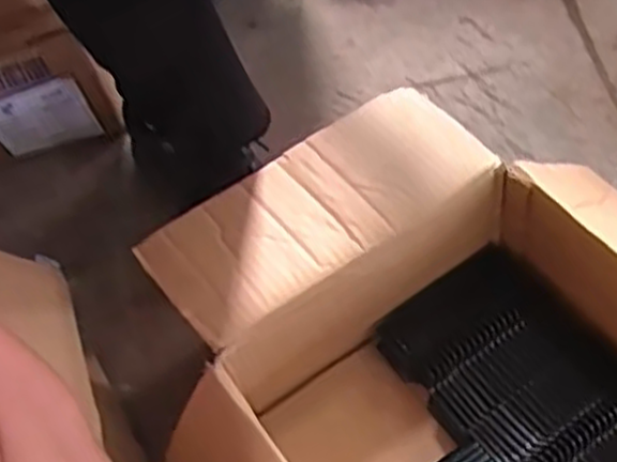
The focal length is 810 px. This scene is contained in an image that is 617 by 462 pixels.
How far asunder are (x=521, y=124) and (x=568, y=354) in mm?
317

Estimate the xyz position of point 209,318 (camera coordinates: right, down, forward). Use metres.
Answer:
(-0.076, 0.071, 0.665)

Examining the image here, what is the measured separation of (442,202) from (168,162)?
297 millimetres

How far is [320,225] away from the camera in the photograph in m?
0.708

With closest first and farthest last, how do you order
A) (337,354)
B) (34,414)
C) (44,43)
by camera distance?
1. (34,414)
2. (337,354)
3. (44,43)

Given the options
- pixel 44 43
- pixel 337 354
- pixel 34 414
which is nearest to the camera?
pixel 34 414

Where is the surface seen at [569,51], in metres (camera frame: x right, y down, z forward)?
(0.315, -0.215, 0.979)

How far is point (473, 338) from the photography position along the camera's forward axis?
0.725 m

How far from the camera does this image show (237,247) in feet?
2.307

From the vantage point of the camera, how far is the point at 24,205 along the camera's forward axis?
0.972 metres

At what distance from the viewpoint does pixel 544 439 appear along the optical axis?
0.659 metres

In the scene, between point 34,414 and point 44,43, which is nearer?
point 34,414

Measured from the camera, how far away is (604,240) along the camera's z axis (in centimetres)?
65.9

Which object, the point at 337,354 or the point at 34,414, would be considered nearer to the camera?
the point at 34,414

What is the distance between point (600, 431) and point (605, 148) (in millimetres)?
366

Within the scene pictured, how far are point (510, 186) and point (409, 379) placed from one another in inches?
7.80

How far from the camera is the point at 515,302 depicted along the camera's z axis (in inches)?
29.23

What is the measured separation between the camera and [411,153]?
718mm

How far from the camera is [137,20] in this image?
709mm

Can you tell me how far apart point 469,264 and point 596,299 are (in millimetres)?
140

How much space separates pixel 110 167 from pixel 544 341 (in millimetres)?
527

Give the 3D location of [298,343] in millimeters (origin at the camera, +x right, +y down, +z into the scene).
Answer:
(-7, 96, 689)
